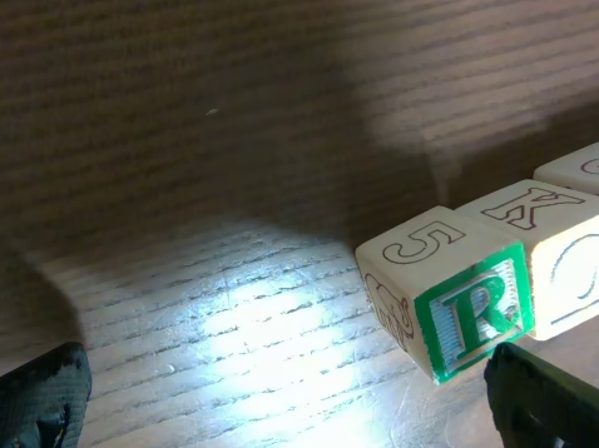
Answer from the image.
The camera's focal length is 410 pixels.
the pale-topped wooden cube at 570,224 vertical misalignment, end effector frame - Up 29 mm.
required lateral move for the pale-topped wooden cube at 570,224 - Right.
